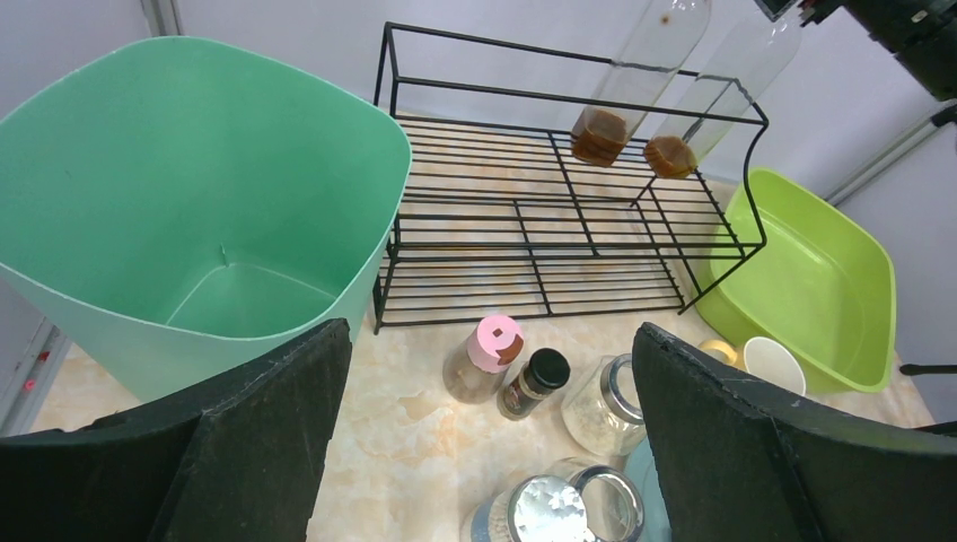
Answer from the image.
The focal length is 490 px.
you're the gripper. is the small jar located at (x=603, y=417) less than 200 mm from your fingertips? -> nope
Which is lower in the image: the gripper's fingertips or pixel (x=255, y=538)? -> pixel (x=255, y=538)
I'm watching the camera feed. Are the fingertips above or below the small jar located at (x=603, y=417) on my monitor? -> above
